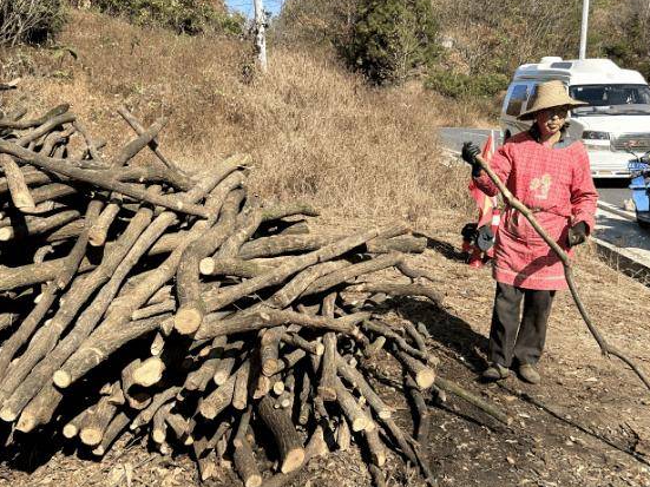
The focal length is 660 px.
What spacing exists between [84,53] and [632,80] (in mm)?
12589

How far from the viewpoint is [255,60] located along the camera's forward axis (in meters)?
16.2

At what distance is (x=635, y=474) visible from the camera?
133 inches

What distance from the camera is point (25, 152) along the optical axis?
9.26 ft

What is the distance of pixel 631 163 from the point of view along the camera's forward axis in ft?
29.7

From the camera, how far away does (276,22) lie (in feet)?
109

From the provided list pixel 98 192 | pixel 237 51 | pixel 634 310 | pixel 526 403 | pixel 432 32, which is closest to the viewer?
pixel 98 192

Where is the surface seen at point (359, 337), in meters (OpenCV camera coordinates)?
(0.16, 0.46, 3.23)

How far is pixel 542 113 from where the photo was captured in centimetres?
402

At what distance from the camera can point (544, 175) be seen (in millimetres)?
4060

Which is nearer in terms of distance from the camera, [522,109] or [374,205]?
[374,205]

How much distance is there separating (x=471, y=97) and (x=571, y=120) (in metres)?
21.7

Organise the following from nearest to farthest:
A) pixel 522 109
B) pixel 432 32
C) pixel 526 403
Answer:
pixel 526 403
pixel 522 109
pixel 432 32

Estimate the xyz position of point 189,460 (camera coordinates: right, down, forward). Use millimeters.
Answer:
(-665, 1060, 3215)

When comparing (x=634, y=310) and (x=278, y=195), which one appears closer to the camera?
(x=634, y=310)

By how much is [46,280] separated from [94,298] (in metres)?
0.24

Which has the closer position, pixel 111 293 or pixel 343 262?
pixel 111 293

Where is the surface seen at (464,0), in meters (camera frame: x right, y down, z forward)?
(8.54, -15.03, 41.31)

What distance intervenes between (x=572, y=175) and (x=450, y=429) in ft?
5.50

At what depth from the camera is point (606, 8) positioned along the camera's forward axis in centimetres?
4576

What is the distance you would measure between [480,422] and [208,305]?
178 cm

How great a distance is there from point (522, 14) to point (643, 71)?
998 centimetres

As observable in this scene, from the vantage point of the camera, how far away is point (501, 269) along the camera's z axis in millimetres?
4174
